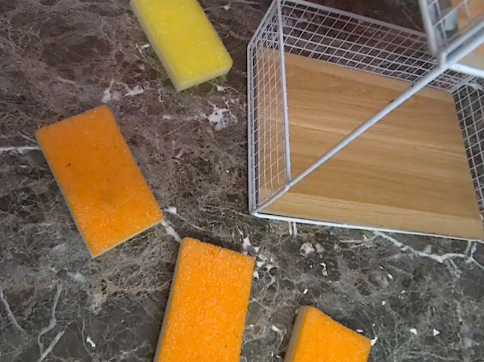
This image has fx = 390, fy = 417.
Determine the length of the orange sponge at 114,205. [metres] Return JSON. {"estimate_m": 0.115}
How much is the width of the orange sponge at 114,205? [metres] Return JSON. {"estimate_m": 0.066}
